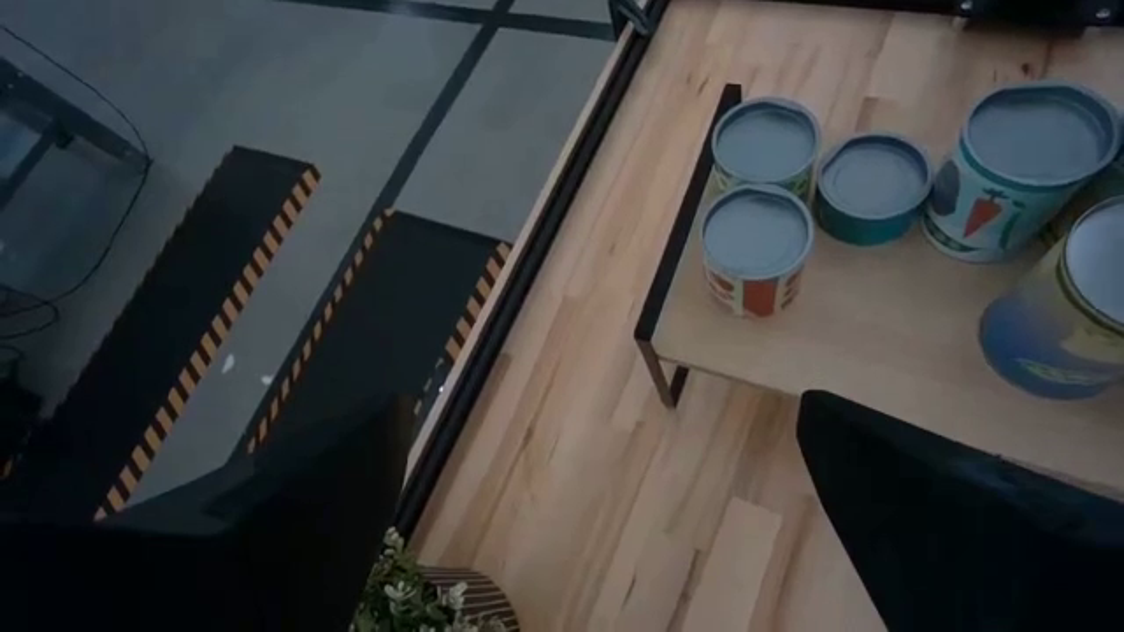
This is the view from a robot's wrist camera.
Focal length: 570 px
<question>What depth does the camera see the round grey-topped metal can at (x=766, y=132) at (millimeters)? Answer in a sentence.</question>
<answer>The camera sees the round grey-topped metal can at (x=766, y=132) at a depth of 361 mm.</answer>
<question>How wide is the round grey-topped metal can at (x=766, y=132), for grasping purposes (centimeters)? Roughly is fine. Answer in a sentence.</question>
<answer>For the round grey-topped metal can at (x=766, y=132), the width is 6 cm.</answer>
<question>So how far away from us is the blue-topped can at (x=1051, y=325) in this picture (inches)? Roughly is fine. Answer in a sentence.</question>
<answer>Looking through the camera, the blue-topped can at (x=1051, y=325) is about 10 in away.</answer>
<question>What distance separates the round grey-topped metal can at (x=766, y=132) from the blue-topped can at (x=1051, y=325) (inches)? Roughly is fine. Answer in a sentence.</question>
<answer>The round grey-topped metal can at (x=766, y=132) and the blue-topped can at (x=1051, y=325) are 7 in apart.</answer>
